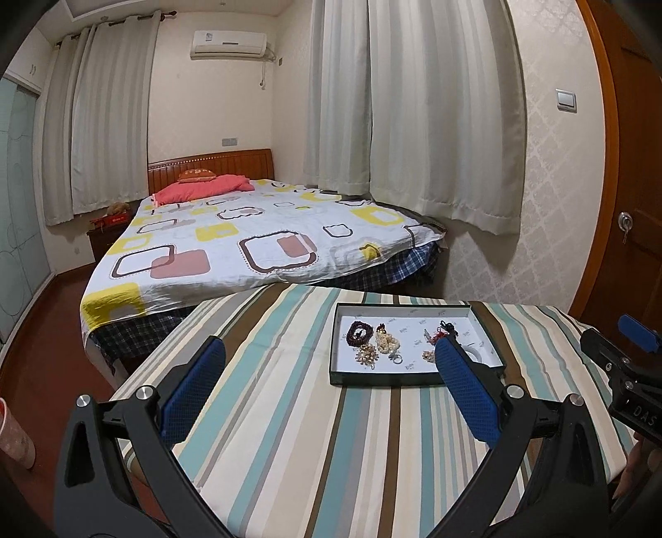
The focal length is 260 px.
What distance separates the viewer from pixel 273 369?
421 millimetres

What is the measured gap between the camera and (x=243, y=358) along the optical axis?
441 millimetres

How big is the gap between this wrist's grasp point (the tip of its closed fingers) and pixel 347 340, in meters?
0.381

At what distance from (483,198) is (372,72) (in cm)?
90.5

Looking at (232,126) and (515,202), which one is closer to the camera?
(515,202)

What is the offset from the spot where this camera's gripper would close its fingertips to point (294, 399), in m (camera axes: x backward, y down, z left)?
(-0.232, 0.176, 0.057)

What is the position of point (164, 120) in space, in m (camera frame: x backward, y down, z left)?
(-1.820, -1.462, 1.656)

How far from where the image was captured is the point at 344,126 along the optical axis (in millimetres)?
1394

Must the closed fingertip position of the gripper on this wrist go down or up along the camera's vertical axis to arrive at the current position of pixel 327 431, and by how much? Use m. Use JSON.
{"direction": "down", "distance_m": 0.200}

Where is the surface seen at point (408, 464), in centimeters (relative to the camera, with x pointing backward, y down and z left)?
(-25.2, 26.4, -10.3)

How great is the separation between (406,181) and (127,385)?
129.8 centimetres

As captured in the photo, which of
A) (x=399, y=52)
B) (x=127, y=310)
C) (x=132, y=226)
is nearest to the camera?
(x=127, y=310)

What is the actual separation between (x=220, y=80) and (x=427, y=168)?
2422 mm

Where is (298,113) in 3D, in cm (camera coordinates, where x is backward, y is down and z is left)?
(-206.3, -143.3, 30.9)

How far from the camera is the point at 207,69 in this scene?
1.831 meters

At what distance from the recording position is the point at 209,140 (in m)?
2.205

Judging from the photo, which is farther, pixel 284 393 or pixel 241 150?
pixel 241 150

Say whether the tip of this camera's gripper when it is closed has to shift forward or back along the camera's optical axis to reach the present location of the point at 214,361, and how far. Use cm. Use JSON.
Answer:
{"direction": "back", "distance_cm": 3.5}

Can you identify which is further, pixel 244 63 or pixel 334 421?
pixel 244 63

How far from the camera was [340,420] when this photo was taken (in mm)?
328

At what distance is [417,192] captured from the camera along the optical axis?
1111 mm

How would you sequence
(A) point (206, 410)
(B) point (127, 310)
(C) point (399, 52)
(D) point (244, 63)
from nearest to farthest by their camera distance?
(A) point (206, 410), (B) point (127, 310), (C) point (399, 52), (D) point (244, 63)

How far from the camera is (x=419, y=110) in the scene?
37.05 inches

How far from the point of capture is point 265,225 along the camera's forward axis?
3.447ft

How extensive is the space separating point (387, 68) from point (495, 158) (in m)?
0.739

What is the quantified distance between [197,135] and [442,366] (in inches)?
111.46

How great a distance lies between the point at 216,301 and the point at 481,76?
1215mm
